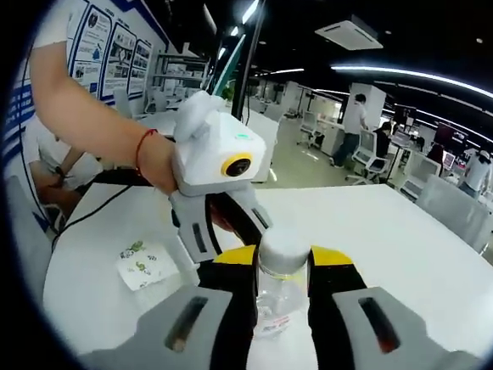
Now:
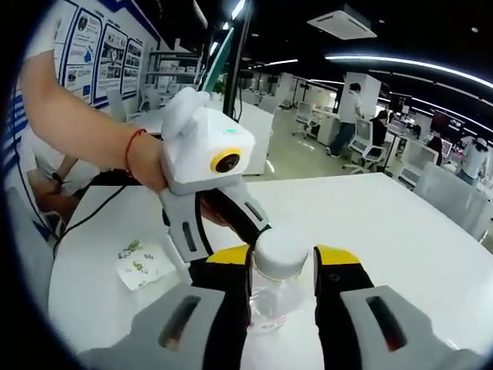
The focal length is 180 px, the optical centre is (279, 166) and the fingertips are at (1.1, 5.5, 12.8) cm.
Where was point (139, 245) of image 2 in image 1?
[142, 246]
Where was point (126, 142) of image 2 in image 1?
[138, 140]
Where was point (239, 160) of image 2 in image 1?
[250, 165]
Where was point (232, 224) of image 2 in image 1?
[238, 230]
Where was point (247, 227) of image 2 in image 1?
[252, 234]
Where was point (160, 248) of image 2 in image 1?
[165, 249]
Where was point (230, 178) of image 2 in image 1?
[239, 183]
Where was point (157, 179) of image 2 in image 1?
[167, 179]
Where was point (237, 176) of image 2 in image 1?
[246, 181]
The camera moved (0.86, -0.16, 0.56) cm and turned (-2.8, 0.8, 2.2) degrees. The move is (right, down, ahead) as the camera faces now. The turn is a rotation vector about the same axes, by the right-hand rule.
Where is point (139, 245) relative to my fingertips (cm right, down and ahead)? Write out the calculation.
Match in image 1: (142, 246)
Lens distortion: too large to triangulate
Depth by eye ≈ 16.4 cm
Right of the camera ≈ -18.6 cm
Down from the camera ≈ 10.5 cm
Offset = (right, down, depth) - fingertips = (-18.6, 10.5, 16.4) - (1.1, 5.5, 12.8) = (-19.7, 5.0, 3.6) cm
Is that point where the fingertips would close? no
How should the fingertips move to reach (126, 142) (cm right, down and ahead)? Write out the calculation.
Match in image 1: (138, 140)
Lens distortion: too large to triangulate
Depth by eye ≈ 14.7 cm
Right of the camera ≈ -17.4 cm
Down from the camera ≈ -2.8 cm
Offset = (right, down, depth) - fingertips = (-17.4, -2.8, 14.7) - (1.1, 5.5, 12.8) = (-18.5, -8.3, 1.9) cm
Is that point where the fingertips would close? no
